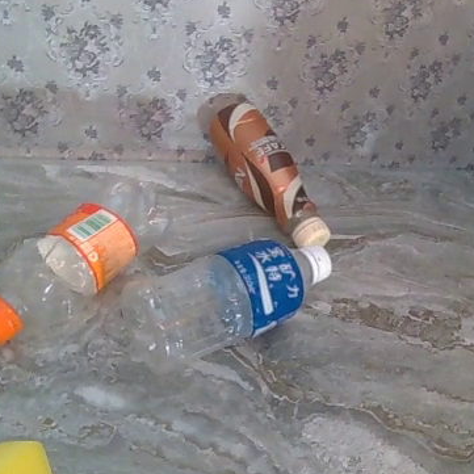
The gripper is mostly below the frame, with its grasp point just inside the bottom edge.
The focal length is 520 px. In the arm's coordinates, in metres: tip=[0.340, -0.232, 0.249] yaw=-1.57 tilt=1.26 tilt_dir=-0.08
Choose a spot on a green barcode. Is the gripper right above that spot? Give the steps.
Green barcode: at (84, 230)
Going straight down, the gripper lands: below the image
Error right in the image: about -0.113 m
Error up in the image: about 0.234 m
Image right, in the arm's axes = (cos(yaw), sin(yaw)) = (cos(-1.57), sin(-1.57)) = (0.001, -1.000)
Image up, in the arm's axes = (-sin(yaw), cos(yaw)) = (1.000, 0.001)
Move = error right * image right + error up * image up = -0.113 * (0.001, -1.000) + 0.234 * (1.000, 0.001) = (0.234, 0.113) m
Target = tip + move = (0.340, -0.232) + (0.234, 0.113) = (0.574, -0.119) m
Length of the move = sqrt(0.234^2 + 0.113^2) = 0.260 m
Lined up (within 0.02 m)? 0.260 >= 0.02, so no
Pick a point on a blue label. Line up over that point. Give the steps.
Blue label: at (265, 264)
Going straight down, the gripper lands: below the image
Error right in the image: about 0.014 m
Error up in the image: about 0.227 m
Image right, in the arm's axes = (cos(yaw), sin(yaw)) = (cos(-1.57), sin(-1.57)) = (0.001, -1.000)
Image up, in the arm's axes = (-sin(yaw), cos(yaw)) = (1.000, 0.001)
Move = error right * image right + error up * image up = 0.014 * (0.001, -1.000) + 0.227 * (1.000, 0.001) = (0.227, -0.014) m
Target = tip + move = (0.340, -0.232) + (0.227, -0.014) = (0.567, -0.246) m
Length of the move = sqrt(0.227^2 + (-0.014)^2) = 0.227 m
Lined up before moving (within 0.02 m)? 0.227 >= 0.02, so no
